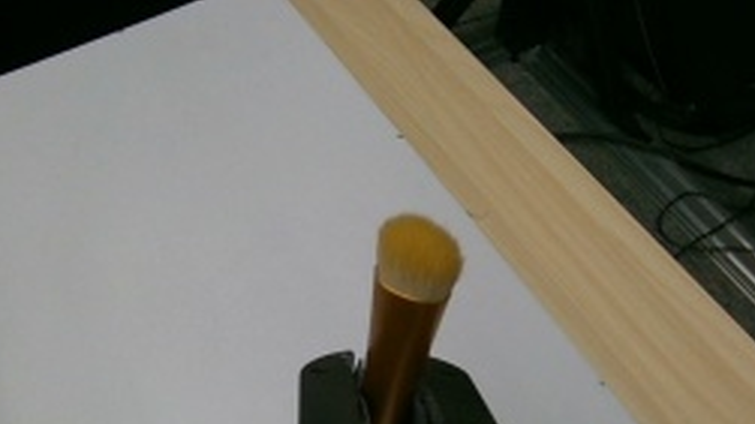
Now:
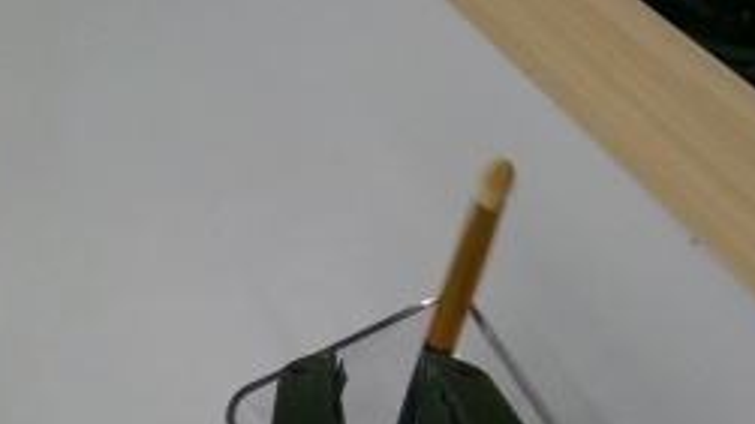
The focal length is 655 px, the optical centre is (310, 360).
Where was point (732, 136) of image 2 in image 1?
[641, 291]
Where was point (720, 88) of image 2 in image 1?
[634, 247]
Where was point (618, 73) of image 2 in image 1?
[552, 228]
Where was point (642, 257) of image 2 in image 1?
[560, 402]
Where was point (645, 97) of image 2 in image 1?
[573, 251]
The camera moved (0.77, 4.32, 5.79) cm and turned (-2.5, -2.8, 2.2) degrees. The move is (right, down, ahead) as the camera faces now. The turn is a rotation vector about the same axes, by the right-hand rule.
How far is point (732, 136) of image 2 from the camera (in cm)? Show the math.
Same point in image 1: (641, 291)
Lens distortion: small
Corrected for the turn = (641, 291) rotated by (2.5, 2.8, -2.2) degrees = (681, 246)
Shift in y = 246 - 136 = 110 px
Pixels from centre = 246 - 360 = -114 px
Depth = (focal length * move down - pixels from centre * move ahead) / shift = (655 * 4.32 - (-114) * 5.79) / 110 = (2829.6 - (-660.06)) / 110 = 3489.66 / 110 = 31.7 cm
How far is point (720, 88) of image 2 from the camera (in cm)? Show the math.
Same point in image 1: (634, 247)
Lens distortion: small
Corrected for the turn = (634, 247) rotated by (2.5, 2.8, -2.2) degrees = (673, 201)
Shift in y = 201 - 88 = 113 px
Pixels from centre = 201 - 360 = -159 px
Depth = (focal length * move down - pixels from centre * move ahead) / shift = (655 * 4.32 - (-159) * 5.79) / 113 = (2829.6 - (-920.61)) / 113 = 3750.21 / 113 = 33.2 cm
